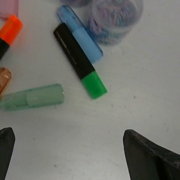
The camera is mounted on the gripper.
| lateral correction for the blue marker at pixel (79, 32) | Right by 11 millimetres |
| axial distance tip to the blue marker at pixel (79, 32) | 160 millimetres |
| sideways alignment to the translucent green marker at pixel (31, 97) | Left by 50 millimetres |
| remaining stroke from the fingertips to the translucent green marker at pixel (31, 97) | 94 millimetres |
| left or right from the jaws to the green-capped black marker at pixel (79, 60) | Right |
